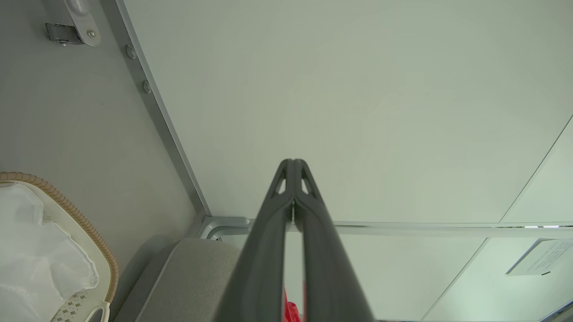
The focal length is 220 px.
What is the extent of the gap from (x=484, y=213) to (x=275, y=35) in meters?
0.898

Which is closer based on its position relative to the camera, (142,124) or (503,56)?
(503,56)

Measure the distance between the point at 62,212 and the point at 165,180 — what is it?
43.3 centimetres

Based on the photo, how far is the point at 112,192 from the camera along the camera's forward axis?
533 millimetres

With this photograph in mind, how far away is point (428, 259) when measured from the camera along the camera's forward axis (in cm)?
89.1

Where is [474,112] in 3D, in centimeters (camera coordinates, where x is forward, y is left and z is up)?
(53.0, -47.0, 10.2)

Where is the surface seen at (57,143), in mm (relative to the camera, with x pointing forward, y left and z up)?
(410, 460, 18)

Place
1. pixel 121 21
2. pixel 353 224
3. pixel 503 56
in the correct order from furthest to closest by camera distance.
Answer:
pixel 353 224 > pixel 121 21 > pixel 503 56

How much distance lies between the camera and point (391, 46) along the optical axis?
474 millimetres

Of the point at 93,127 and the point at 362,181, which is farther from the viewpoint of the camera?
the point at 362,181

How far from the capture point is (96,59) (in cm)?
49.4

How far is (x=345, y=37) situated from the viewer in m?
0.479

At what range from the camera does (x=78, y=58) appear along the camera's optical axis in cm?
44.9

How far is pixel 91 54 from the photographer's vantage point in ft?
1.575

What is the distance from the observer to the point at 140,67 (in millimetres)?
628

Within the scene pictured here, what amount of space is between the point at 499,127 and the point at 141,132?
98.8 cm

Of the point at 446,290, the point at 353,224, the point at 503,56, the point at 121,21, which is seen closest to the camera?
the point at 503,56

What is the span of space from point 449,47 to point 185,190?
0.927m

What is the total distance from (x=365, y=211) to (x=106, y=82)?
0.869 m

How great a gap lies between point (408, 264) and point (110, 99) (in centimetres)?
122.3

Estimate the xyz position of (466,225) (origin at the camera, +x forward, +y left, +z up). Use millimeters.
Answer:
(765, -653, -266)

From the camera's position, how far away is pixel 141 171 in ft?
2.061
